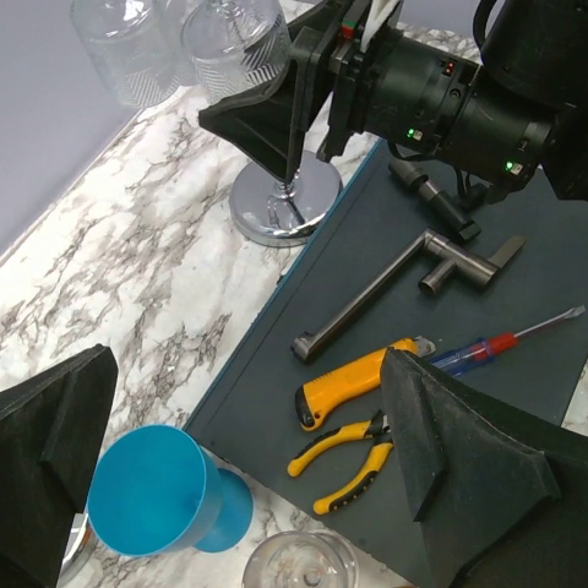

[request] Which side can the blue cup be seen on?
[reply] left
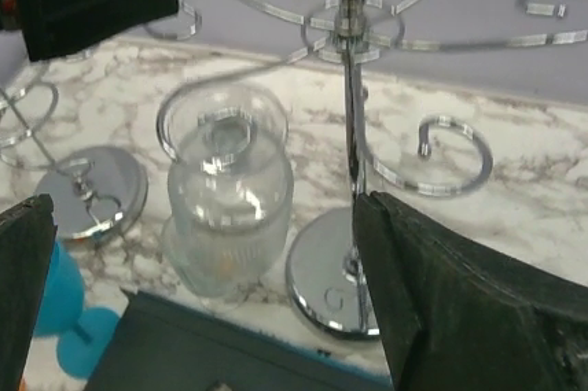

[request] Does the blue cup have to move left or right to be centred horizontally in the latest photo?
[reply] right
